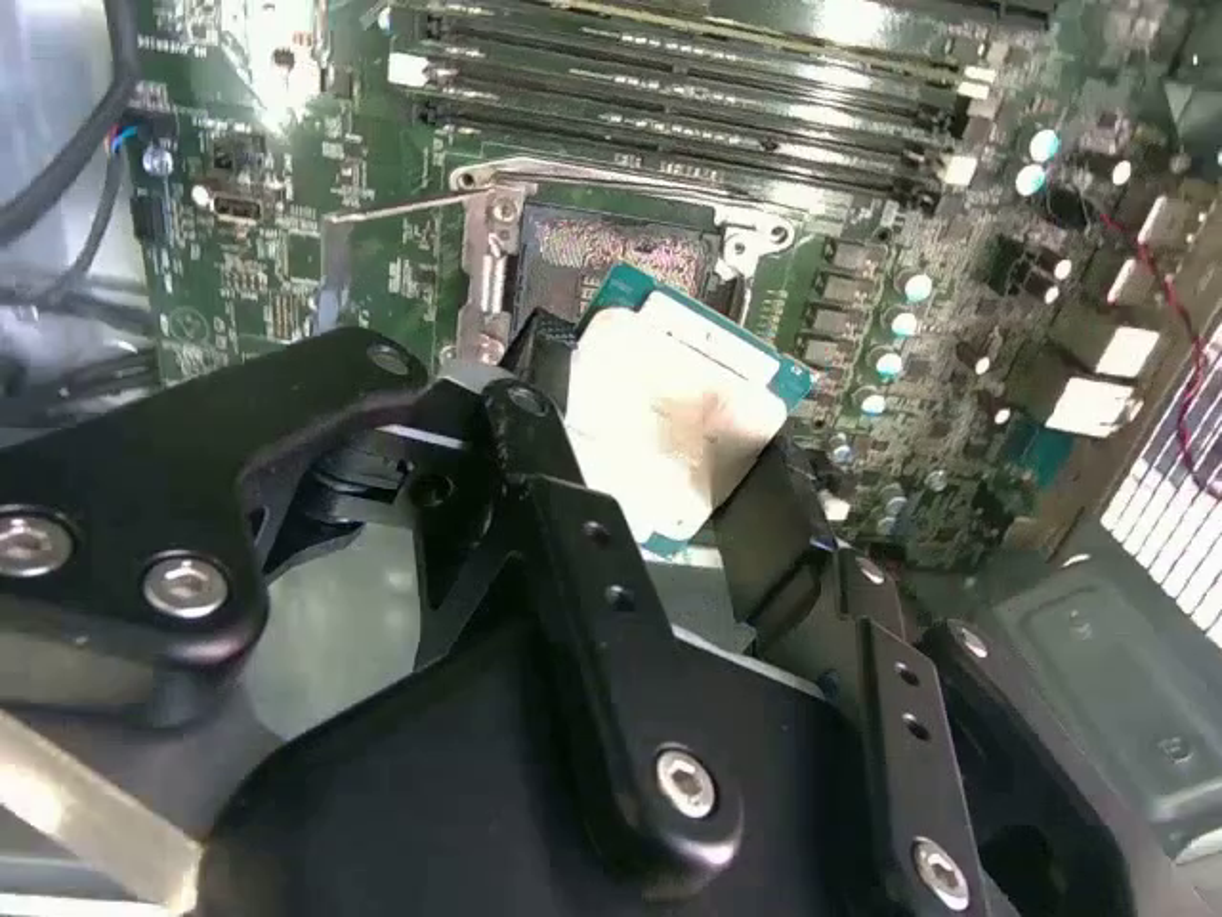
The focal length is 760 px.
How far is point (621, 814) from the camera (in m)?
0.060
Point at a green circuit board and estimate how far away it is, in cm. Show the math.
Position in the image: (808, 163)
Endpoints: (149, 283), (1096, 283)
Apparent size = 1096 - 149 = 947 px
Actual size ~ 29.7 cm
Distance from the camera = focal length * actual size / apparent size = 760 * 29.7 / 947 = 23.8 cm
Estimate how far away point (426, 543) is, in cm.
11.1
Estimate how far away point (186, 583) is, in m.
0.063
